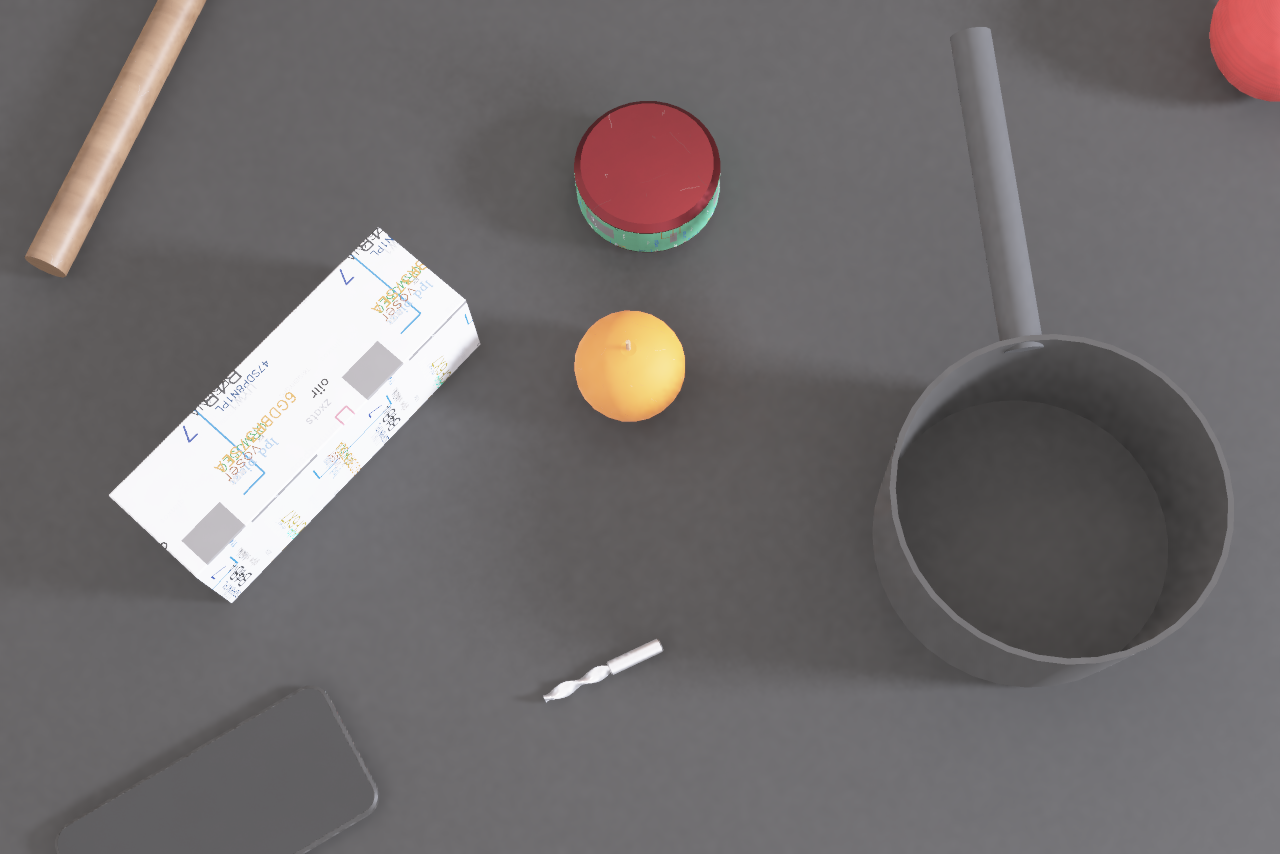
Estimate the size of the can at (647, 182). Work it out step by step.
Physical size ≈ 8.8 cm
Edge pixels: (647, 101), (647, 251)
Size in pixels = 251 − 101 = 150 px
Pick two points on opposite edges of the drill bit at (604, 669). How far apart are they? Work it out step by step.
Physical size ≈ 6.9 cm
Edge pixels: (544, 698), (660, 644)
Size in pixels = √((660 − 544)² + (698 − 644)²) = 128 px
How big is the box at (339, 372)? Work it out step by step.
Physical size ≈ 20.1 cm
Edge pixels: (169, 550), (434, 274)
Size in pixels = √((434 − 169)² + (550 − 274)²) = 383 px
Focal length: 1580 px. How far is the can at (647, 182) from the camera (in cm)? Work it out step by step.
Distance = focal length × physical size ÷ size in pixels = 1580 × 8.8 ÷ 150 = 92.7 cm
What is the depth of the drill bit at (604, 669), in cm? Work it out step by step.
Distance = focal length × physical size ÷ size in pixels = 1580 × 6.9 ÷ 128 = 85.2 cm
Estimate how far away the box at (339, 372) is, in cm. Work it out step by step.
Distance = focal length × physical size ÷ size in pixels = 1580 × 20.1 ÷ 383 = 82.9 cm
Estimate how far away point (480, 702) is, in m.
0.86
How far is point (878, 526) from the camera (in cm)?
84.8
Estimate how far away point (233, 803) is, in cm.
83.5
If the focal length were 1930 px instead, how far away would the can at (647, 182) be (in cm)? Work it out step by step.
Distance = focal length × physical size ÷ size in pixels = 1930 × 8.8 ÷ 150 = 113.2 cm
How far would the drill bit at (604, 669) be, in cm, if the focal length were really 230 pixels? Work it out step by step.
Distance = focal length × physical size ÷ size in pixels = 230 × 6.9 ÷ 128 = 12.4 cm
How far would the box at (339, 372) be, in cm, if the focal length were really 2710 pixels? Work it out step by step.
Distance = focal length × physical size ÷ size in pixels = 2710 × 20.1 ÷ 383 = 142.2 cm
